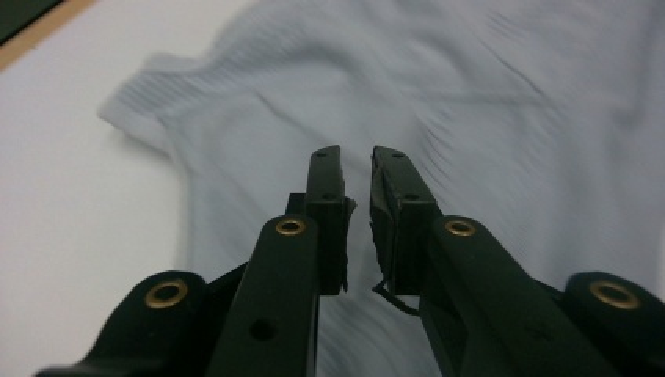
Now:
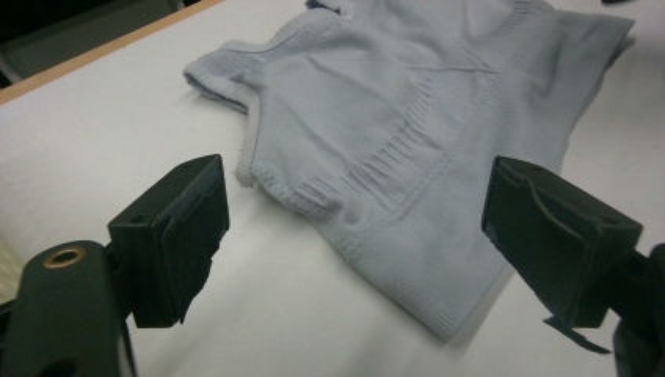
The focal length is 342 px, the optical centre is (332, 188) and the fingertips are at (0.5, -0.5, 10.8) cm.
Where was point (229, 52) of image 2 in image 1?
[155, 76]
